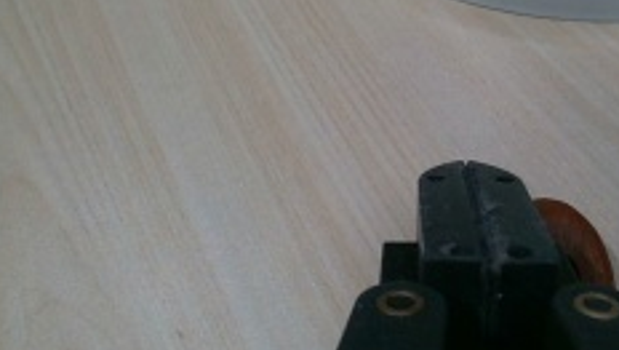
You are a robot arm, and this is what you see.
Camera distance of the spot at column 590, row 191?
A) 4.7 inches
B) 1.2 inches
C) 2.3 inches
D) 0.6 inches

A

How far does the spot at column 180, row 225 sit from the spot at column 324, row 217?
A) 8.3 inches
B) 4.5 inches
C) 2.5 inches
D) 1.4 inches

D

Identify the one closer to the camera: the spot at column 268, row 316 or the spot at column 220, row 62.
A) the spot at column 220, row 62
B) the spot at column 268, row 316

B

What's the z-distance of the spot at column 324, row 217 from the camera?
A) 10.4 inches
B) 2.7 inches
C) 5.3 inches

C

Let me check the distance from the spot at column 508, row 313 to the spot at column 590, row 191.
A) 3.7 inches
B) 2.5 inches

B

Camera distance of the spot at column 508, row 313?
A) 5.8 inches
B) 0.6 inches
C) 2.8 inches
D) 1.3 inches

C

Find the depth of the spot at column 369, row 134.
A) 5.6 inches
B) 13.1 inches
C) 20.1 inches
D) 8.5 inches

A

